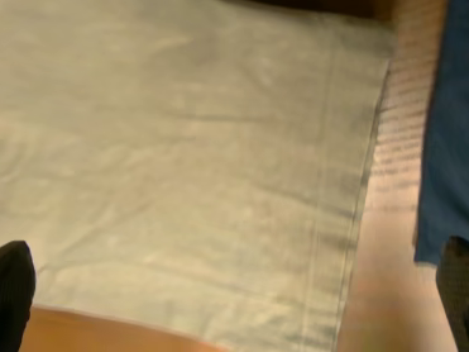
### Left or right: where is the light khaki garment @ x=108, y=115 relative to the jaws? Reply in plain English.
In the photo, the light khaki garment is found to the left of the gripper.

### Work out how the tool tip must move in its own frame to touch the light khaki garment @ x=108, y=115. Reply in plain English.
The hand-frame displacement from the fingertips to the light khaki garment @ x=108, y=115 is 2.8 inches left, 0.8 inches down and 5.5 inches forward.

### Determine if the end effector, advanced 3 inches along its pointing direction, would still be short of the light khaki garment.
yep

